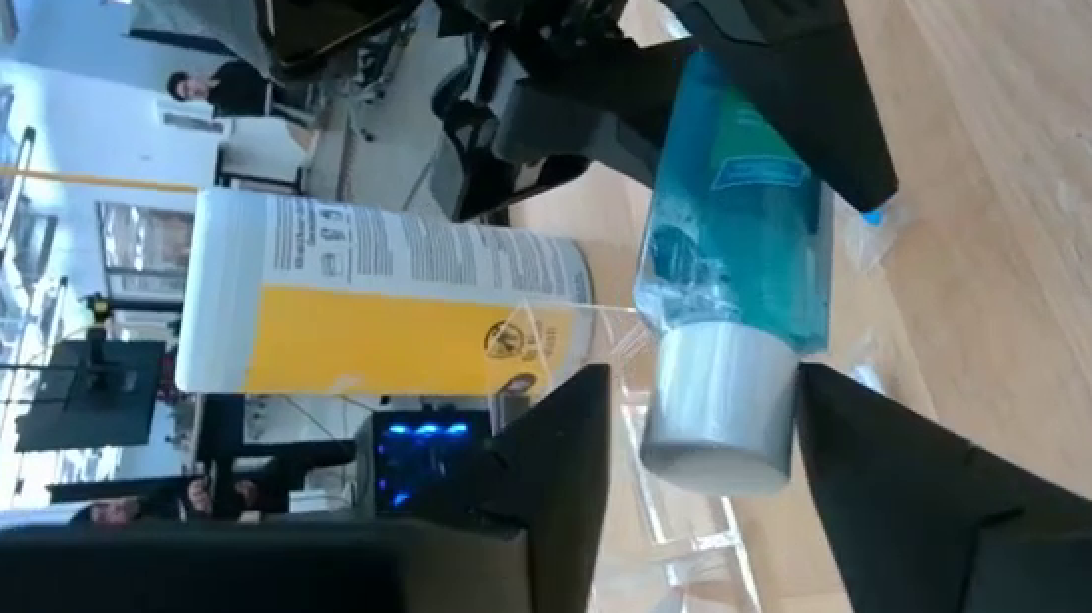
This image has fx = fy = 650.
the yellow container size along longest axis: 8.2 inches
the white cap z-depth: 3.7 inches
the white cap width, estimated: 0.8 inches
the yellow container span across: 3.9 inches
the yellow container depth estimate: 12.7 inches
